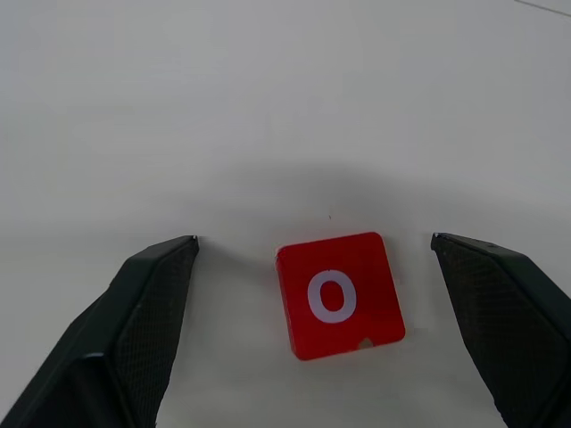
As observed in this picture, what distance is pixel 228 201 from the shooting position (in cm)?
10.8

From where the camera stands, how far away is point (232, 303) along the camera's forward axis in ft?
0.330

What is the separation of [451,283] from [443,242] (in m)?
0.011

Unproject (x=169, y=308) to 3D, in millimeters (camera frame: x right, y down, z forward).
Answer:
(-25, 21, 78)

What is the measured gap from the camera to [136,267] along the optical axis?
72 millimetres

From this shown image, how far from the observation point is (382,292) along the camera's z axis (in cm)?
9.7

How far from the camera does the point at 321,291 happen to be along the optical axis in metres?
0.095

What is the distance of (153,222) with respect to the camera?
0.104 metres

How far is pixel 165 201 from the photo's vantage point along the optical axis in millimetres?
106

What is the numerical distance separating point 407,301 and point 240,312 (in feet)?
0.164

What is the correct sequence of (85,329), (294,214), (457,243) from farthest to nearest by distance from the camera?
(294,214) > (457,243) > (85,329)

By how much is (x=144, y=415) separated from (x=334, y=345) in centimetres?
4.8

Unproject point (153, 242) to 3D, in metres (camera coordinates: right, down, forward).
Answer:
(-0.037, 0.008, 0.102)

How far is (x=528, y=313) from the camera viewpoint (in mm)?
64

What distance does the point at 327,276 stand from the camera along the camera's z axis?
9.6 cm

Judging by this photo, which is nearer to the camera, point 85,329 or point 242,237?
point 85,329

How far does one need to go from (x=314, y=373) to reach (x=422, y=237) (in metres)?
0.053

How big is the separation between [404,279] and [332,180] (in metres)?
0.038

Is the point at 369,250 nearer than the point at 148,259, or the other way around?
the point at 148,259

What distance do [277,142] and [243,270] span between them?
43 mm

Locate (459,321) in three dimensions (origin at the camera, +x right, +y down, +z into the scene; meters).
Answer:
(0.044, 0.027, 0.086)

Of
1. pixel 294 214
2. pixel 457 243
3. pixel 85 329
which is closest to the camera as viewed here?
pixel 85 329

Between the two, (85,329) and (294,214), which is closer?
(85,329)
